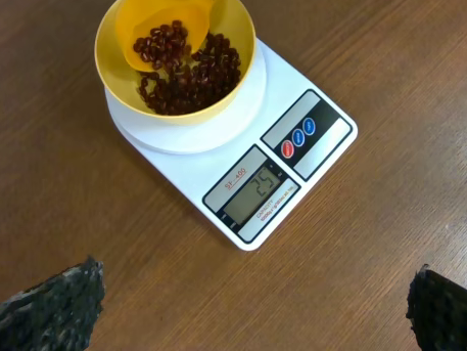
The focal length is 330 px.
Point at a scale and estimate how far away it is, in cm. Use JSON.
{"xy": [245, 162], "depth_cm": 28.8}
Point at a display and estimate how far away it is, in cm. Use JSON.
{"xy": [262, 185], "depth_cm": 28.7}
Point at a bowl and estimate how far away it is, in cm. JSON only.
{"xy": [232, 24], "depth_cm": 27.3}
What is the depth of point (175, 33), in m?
0.23
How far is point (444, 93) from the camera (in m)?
0.33
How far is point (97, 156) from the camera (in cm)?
31.2
